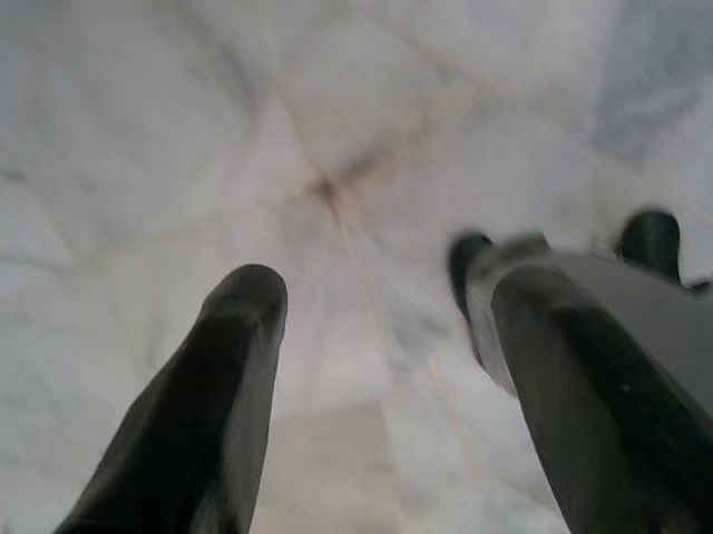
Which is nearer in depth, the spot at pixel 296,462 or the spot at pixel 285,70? the spot at pixel 285,70
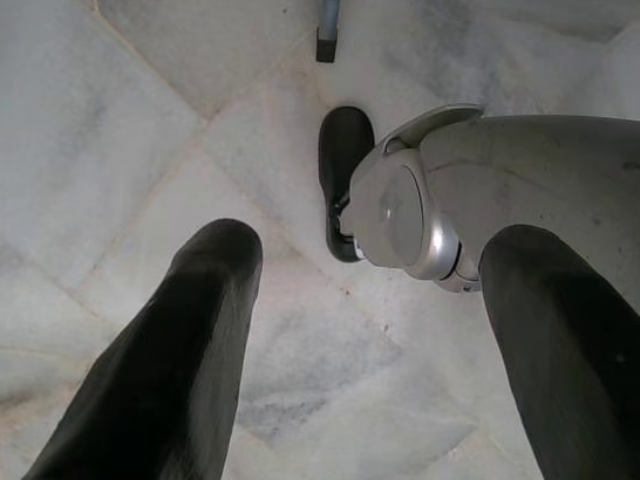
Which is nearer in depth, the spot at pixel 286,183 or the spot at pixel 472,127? the spot at pixel 472,127
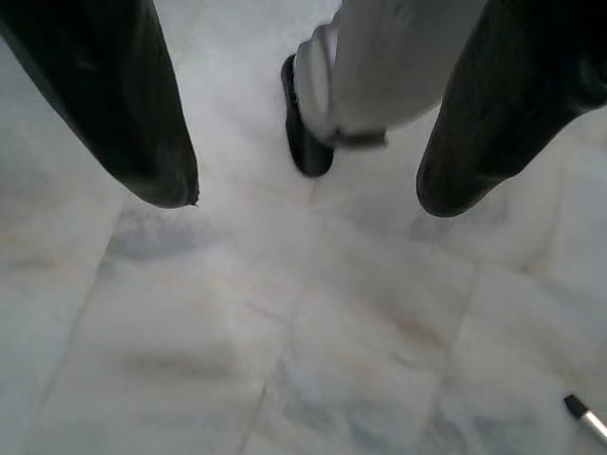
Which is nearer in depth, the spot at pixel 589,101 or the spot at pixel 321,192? the spot at pixel 589,101
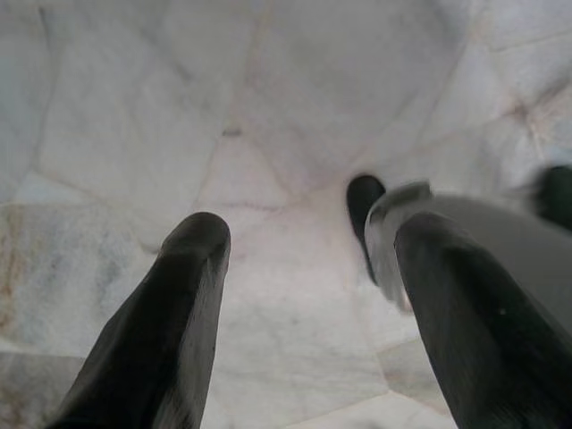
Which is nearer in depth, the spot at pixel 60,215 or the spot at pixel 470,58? the spot at pixel 470,58
